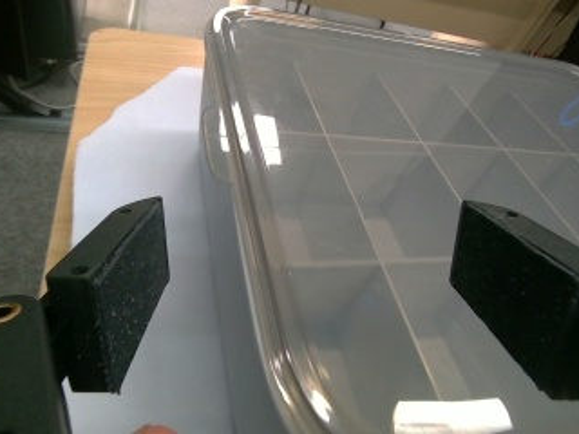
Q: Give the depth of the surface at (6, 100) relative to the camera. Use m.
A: Somewhere near 1.092 m.
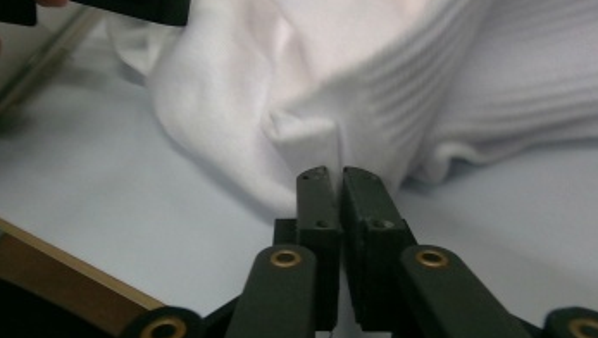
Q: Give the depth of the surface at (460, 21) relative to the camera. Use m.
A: Somewhere near 0.091 m.
